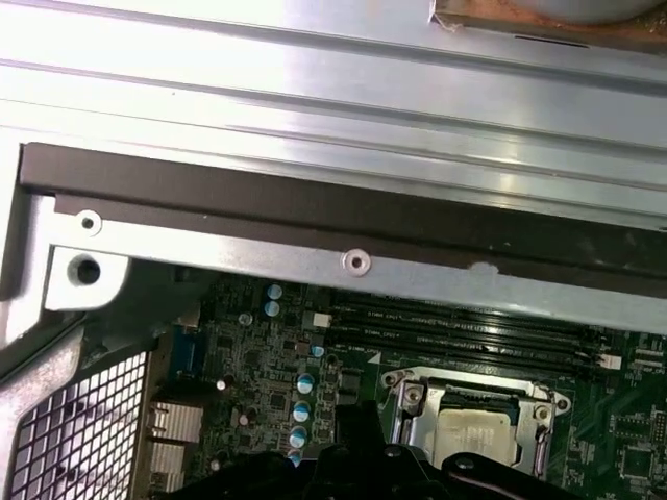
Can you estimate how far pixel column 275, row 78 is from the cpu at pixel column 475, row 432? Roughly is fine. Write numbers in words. nine inches
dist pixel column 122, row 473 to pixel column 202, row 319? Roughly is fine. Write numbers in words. three inches
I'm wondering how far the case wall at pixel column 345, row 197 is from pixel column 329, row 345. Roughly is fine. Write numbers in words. six inches
